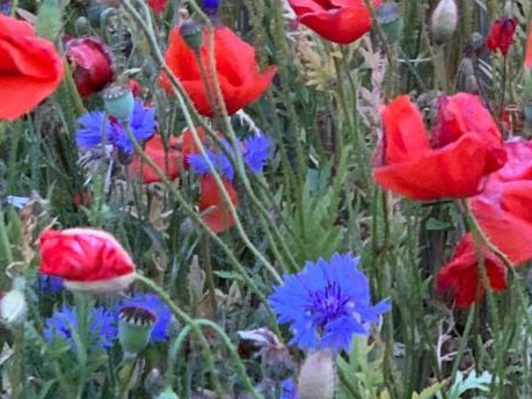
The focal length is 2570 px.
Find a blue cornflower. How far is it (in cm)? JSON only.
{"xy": [327, 304], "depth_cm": 90.0}
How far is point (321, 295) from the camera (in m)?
0.90
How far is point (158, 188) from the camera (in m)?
1.11
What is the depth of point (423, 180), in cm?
88.0
